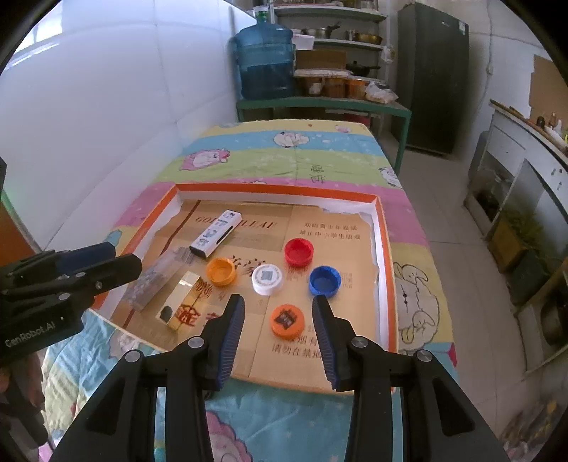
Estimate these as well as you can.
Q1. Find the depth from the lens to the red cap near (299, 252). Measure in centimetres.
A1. About 23.2 cm.

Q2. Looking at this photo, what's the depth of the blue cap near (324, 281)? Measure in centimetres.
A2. 20.9 cm or so.

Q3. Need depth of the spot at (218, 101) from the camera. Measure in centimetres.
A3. Roughly 66.6 cm.

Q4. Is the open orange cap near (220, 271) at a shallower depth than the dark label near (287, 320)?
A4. no

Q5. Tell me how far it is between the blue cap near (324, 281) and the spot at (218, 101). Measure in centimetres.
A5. Roughly 77.3 cm in a straight line.

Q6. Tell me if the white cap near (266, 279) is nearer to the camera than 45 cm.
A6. yes

